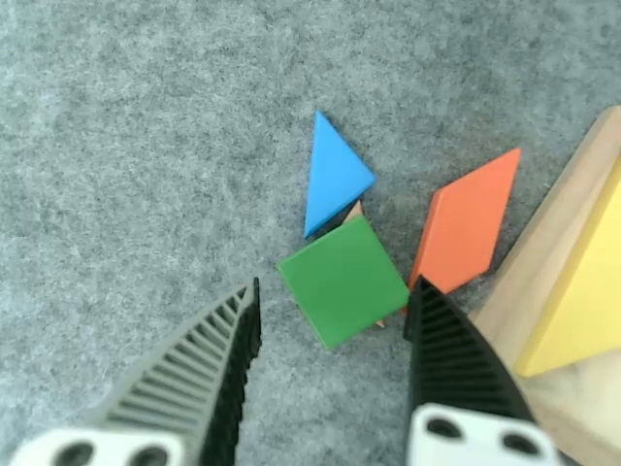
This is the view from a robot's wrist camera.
If the image is read out row by row starting from the top, is the green square reached after the blue triangle?
yes

Would a line sliding down from the top of the photo reach the blue triangle before the green square?
yes

